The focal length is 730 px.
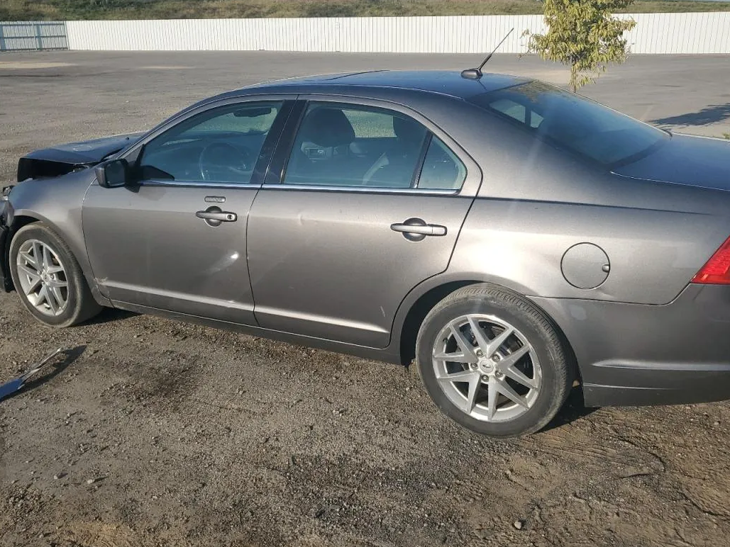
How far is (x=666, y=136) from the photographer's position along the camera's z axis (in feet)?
13.4

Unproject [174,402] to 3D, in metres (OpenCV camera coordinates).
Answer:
(-1.02, 0.68, 3.96)

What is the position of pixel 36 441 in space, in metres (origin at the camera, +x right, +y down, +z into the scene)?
(-1.59, 0.81, 3.63)

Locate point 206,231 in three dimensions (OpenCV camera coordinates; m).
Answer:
(-0.87, -0.23, 4.09)

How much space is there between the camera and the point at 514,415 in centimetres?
336

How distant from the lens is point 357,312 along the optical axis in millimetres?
3705

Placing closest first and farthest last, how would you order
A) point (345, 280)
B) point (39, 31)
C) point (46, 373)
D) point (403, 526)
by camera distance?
point (403, 526) → point (345, 280) → point (46, 373) → point (39, 31)

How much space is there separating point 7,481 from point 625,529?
103 inches

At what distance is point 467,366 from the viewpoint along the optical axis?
3.47m

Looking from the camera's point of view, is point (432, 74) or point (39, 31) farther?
point (39, 31)

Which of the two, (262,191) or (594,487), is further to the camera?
(262,191)

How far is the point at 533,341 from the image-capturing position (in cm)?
320

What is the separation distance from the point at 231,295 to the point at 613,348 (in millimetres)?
2086

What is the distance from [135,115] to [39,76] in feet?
51.3

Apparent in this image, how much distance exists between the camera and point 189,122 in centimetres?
430

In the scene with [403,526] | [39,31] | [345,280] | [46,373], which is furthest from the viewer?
[39,31]

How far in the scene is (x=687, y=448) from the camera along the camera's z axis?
3278 millimetres

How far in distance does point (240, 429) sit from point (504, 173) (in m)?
1.79

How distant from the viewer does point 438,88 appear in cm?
376

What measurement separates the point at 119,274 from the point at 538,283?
2665 millimetres

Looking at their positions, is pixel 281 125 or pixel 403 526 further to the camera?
pixel 281 125

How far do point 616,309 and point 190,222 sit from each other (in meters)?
2.35

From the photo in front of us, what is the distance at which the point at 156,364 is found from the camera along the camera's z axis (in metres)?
4.42
